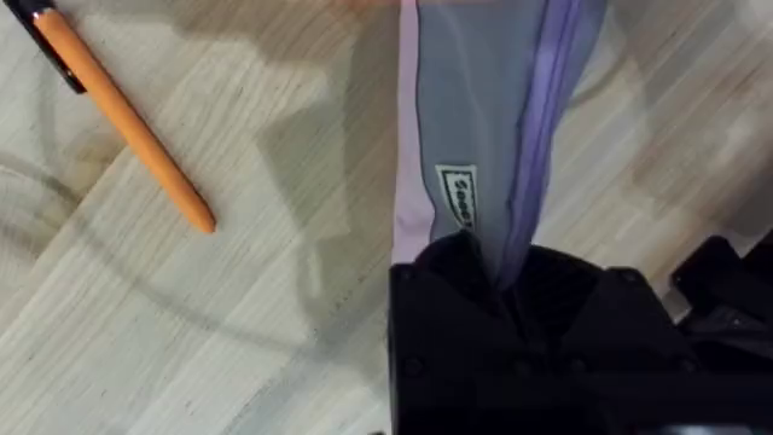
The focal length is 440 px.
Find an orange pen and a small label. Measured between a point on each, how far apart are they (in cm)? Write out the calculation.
Orange pen: at (57, 32), depth ≈ 18.6 cm
Small label: at (457, 175), depth ≈ 17.6 cm
Offset across the image ≈ 17.8 cm
Depth offset = 18.6 − 17.6 = 1.0 cm
Distance = √(offset across the image² + depth offset²) = √(17.8² + 1.0²) = 17.8 cm
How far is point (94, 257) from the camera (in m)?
0.224
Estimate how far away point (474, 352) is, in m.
0.111
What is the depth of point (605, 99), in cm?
26.1
